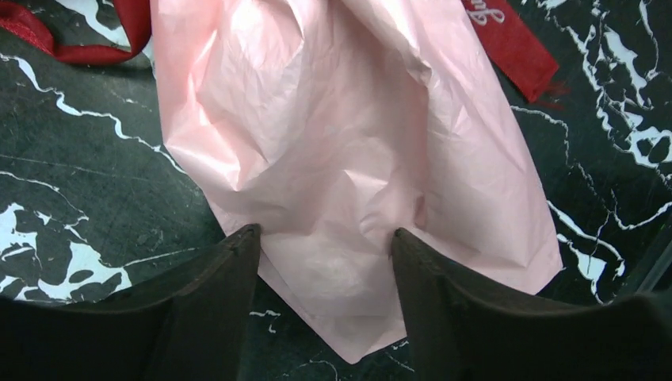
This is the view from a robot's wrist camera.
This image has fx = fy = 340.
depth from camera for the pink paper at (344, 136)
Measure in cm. 12.7 centimetres.
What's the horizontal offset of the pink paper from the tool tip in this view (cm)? 0.8 centimetres to the right.
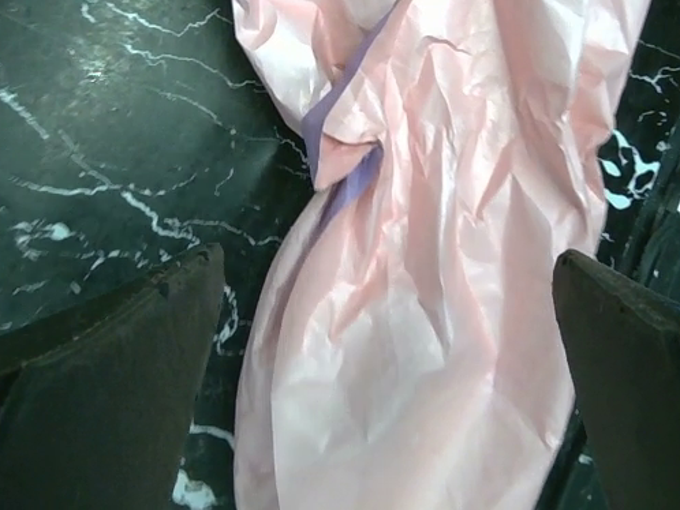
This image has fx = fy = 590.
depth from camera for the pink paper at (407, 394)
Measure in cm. 23.0 centimetres.
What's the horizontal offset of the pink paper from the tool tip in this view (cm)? 0.7 centimetres to the right.
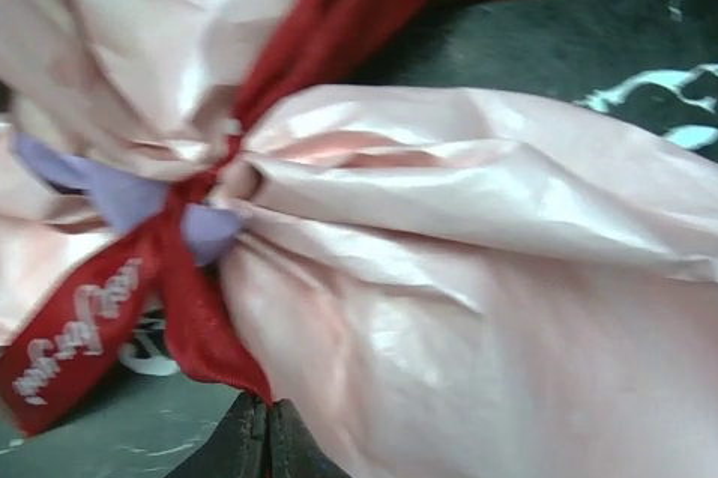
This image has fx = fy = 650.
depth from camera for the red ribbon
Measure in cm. 15.5 centimetres.
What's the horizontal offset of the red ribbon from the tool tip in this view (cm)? 2.0 centimetres to the right.
